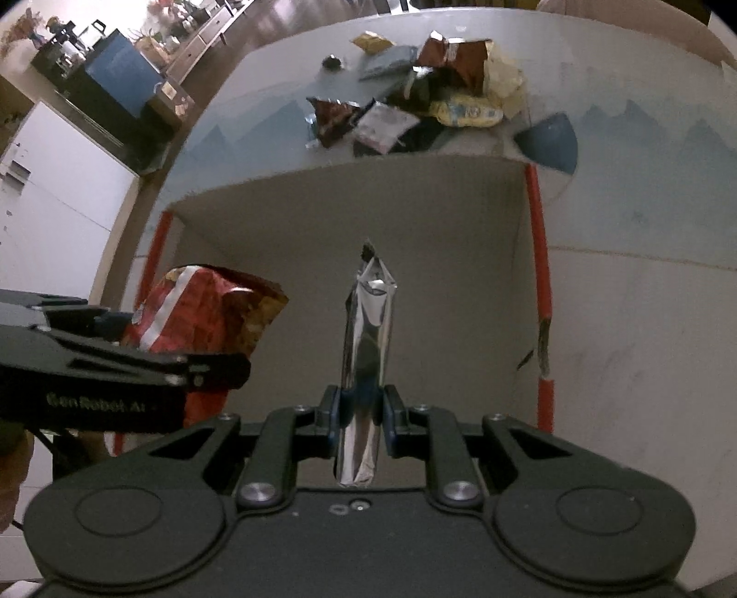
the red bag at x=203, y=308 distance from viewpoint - 167 millimetres
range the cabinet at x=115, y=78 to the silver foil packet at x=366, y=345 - 2381 millimetres
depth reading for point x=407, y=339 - 262 millimetres
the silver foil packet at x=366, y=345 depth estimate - 119 millimetres
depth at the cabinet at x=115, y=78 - 1271 millimetres
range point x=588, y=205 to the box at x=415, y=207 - 172 millimetres
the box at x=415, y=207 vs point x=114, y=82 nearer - the box at x=415, y=207
